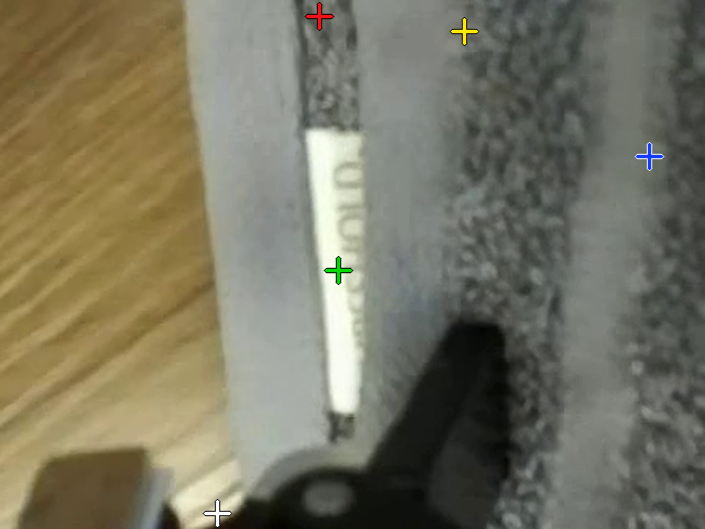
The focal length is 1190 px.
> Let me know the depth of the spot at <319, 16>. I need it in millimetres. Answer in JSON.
{"result_mm": 149}
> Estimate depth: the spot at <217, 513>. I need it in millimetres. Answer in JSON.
{"result_mm": 112}
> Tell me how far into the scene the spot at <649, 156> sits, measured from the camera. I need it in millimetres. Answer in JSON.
{"result_mm": 136}
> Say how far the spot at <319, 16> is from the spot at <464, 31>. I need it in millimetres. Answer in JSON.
{"result_mm": 20}
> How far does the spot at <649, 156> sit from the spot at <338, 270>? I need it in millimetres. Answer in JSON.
{"result_mm": 46}
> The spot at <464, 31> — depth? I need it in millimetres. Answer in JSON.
{"result_mm": 139}
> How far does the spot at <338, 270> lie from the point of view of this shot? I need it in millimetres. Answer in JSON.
{"result_mm": 162}
